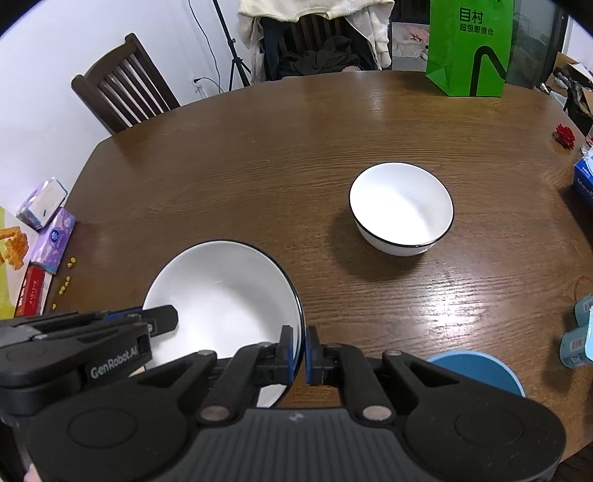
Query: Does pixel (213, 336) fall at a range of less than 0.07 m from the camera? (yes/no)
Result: No.
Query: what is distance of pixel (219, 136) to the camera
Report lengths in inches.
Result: 18.6
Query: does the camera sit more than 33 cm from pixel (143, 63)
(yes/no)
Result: Yes.
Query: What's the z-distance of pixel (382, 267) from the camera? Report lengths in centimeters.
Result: 30.7
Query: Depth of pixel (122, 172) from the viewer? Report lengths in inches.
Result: 19.9
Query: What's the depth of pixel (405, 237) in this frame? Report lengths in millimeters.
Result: 305
